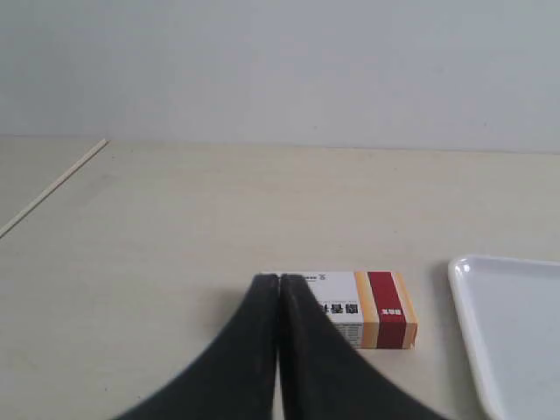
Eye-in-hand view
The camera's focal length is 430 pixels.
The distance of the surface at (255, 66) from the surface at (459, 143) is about 13 inches.
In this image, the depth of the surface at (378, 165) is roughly 25 inches.
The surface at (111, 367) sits 13 inches from the camera.
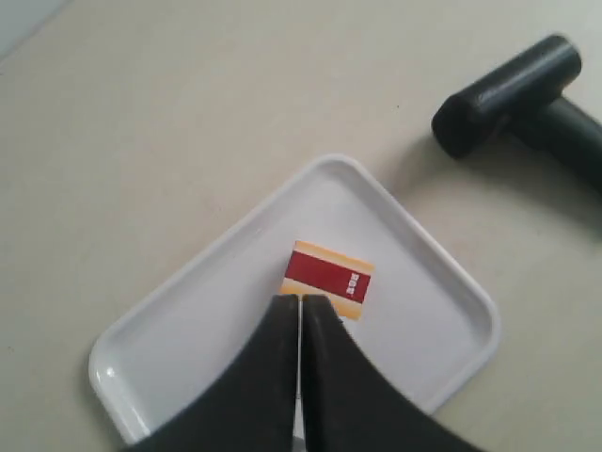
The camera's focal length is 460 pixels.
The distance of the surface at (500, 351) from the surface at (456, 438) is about 12 inches.
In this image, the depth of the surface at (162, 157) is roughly 16 inches.
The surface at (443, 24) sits 16 inches from the camera.
